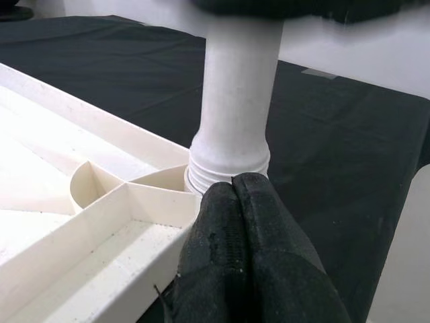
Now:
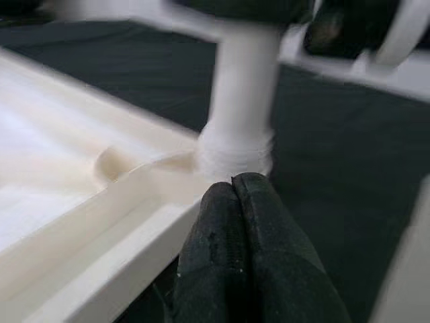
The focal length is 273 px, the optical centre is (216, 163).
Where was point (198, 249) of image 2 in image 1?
on the gripper
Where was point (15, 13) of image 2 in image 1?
out of view
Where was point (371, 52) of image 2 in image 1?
moved
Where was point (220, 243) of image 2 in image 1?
on the gripper
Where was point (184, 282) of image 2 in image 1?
on the gripper
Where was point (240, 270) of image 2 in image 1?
on the gripper
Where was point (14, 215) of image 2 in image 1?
out of view
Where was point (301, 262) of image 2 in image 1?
on the gripper
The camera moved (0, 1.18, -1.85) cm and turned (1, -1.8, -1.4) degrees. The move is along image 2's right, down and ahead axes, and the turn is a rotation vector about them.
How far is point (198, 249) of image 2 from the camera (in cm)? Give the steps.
Match in image 1: it moves with the camera, so can't triangulate
Estimated depth ≈ 6.5 cm
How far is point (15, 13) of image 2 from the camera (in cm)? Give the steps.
Match in image 1: out of view, so can't triangulate
Estimated depth ≈ 83.5 cm
